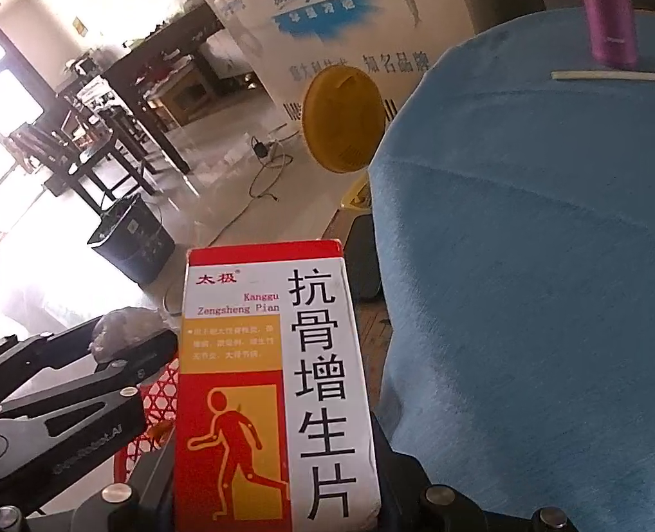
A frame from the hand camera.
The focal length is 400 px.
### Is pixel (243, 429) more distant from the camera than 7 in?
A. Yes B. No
B

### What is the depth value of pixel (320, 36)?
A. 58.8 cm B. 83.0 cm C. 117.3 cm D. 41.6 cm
C

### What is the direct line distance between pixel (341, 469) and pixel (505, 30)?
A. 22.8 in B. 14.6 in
A

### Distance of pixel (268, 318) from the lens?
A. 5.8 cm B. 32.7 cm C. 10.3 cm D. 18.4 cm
C

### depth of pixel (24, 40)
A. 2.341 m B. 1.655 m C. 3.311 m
C

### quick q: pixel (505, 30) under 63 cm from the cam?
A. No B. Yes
B

